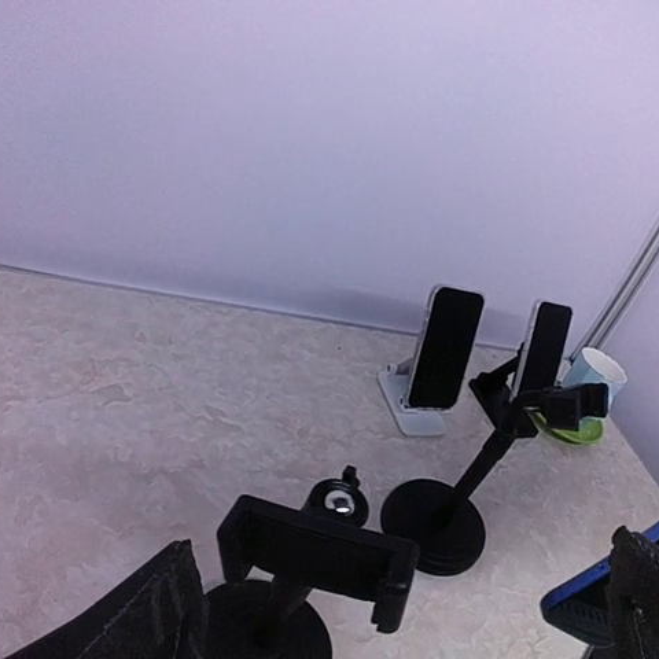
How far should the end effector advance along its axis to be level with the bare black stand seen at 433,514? 0.272 m.
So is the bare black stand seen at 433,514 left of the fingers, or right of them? Right.
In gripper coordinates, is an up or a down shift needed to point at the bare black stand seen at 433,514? Down.
